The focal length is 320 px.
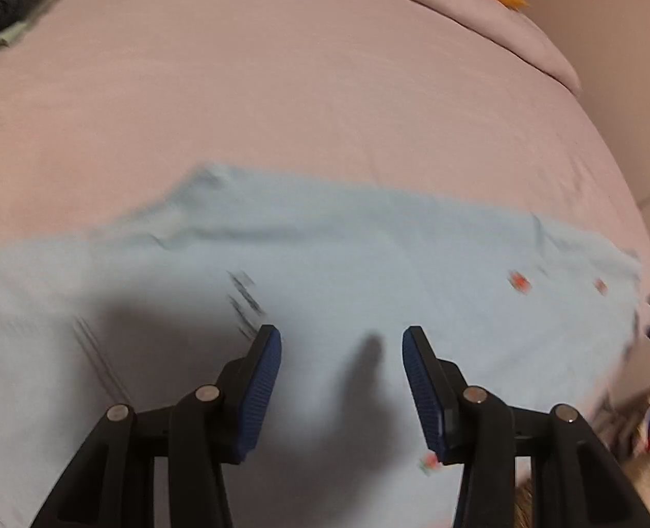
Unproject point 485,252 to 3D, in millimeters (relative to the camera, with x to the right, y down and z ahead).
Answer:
(115, -8, 207)

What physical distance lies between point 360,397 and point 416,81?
302mm

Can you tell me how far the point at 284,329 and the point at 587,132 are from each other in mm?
801

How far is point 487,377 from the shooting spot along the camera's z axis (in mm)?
174

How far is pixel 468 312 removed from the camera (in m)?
0.188

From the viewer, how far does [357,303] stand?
0.165m

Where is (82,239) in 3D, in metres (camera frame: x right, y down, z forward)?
(-0.122, -0.011, 0.124)

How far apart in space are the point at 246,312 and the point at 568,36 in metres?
1.636

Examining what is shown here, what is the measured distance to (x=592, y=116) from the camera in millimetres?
822

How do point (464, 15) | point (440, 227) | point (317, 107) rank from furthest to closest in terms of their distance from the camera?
point (464, 15)
point (317, 107)
point (440, 227)

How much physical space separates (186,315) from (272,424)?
6.2cm

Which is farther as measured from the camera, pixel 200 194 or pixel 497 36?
pixel 497 36

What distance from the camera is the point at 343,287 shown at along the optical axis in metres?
0.165

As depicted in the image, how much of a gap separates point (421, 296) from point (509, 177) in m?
0.190

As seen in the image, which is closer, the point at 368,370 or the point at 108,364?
the point at 108,364

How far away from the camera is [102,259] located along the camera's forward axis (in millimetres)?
126

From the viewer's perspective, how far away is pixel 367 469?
131 mm

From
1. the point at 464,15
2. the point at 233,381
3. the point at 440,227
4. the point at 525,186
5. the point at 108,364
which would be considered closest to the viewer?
the point at 233,381

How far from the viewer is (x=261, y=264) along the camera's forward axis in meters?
0.155

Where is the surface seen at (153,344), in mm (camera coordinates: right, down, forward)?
(-76, 36, 122)

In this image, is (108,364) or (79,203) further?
(79,203)

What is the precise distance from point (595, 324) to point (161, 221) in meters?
0.393

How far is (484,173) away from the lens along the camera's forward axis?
0.841ft
